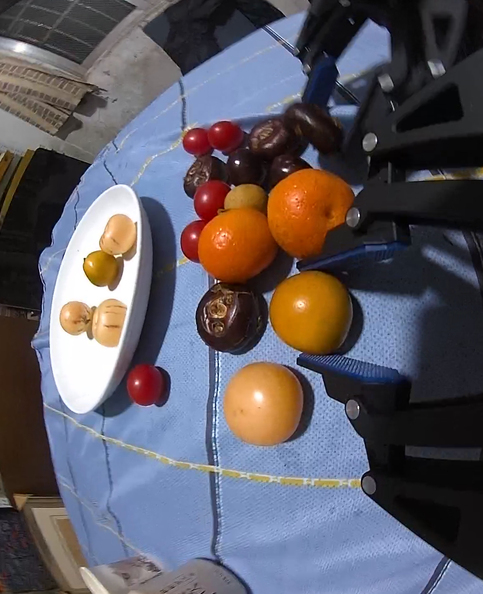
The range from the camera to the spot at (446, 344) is nine centimetres.
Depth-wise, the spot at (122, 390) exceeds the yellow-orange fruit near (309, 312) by twelve centimetres.
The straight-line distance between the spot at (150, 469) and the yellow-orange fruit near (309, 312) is twenty centimetres.
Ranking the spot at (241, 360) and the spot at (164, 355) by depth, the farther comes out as the spot at (164, 355).
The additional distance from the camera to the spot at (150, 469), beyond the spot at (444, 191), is fourteen centimetres.
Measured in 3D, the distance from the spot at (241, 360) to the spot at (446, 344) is twelve centimetres.
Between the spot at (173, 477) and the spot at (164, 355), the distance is ten centimetres.
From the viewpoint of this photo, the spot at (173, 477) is sixteen centimetres away.
